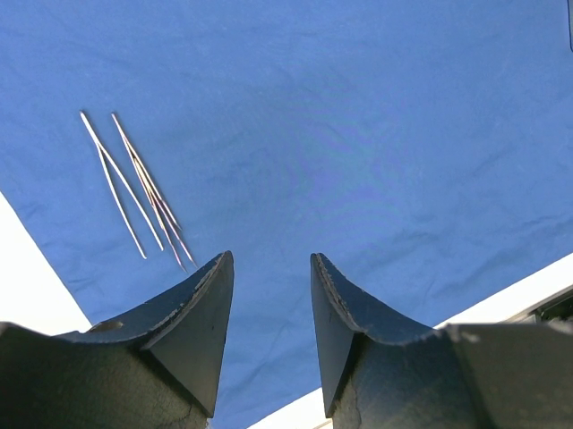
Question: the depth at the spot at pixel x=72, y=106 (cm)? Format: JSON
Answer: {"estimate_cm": 28.0}

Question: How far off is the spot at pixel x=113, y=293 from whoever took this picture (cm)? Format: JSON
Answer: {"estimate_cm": 32.1}

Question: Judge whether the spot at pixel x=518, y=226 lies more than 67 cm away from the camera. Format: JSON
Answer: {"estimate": false}

